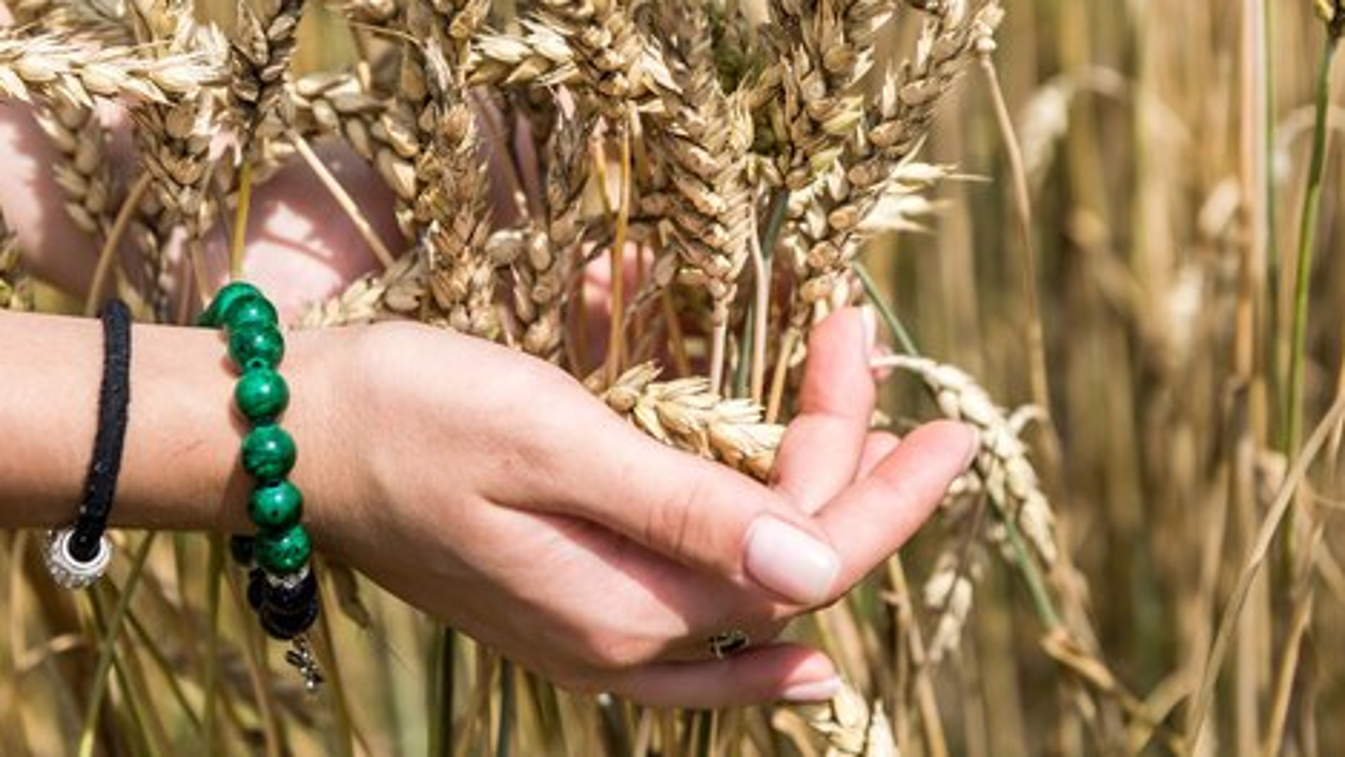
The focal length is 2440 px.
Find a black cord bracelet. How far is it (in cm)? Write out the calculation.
Pixel: (104, 468)
Endpoints: (73, 589), (127, 308)
Span in the image = sqrt((127 - 73)**2 + (589 - 308)**2) = 286 px
Real span ~ 6.3 cm
Distance = focal length * real span / span in the image = 2440 * 6.3 / 286 = 53.7 cm
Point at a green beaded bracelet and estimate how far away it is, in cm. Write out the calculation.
Pixel: (268, 477)
Endpoints: (242, 285), (305, 683)
Span in the image = sqrt((305 - 242)**2 + (683 - 285)**2) = 403 px
Real span ~ 8.8 cm
Distance = focal length * real span / span in the image = 2440 * 8.8 / 403 = 53.3 cm
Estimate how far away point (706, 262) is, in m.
0.52
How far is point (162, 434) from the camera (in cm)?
53.3
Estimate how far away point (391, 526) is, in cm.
53.6
